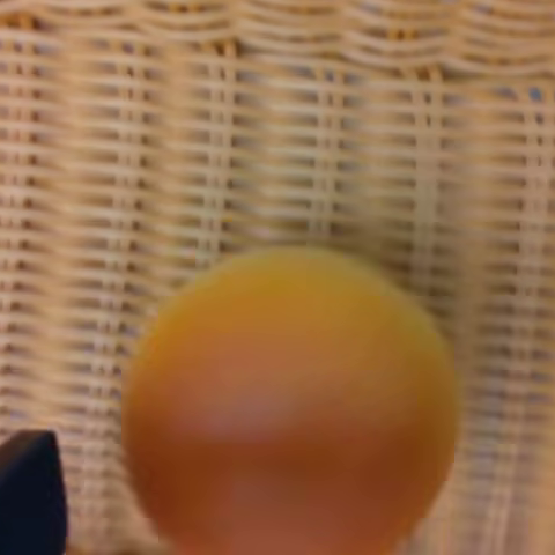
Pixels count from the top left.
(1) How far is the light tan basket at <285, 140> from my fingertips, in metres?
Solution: The light tan basket at <285, 140> is 0.08 m away.
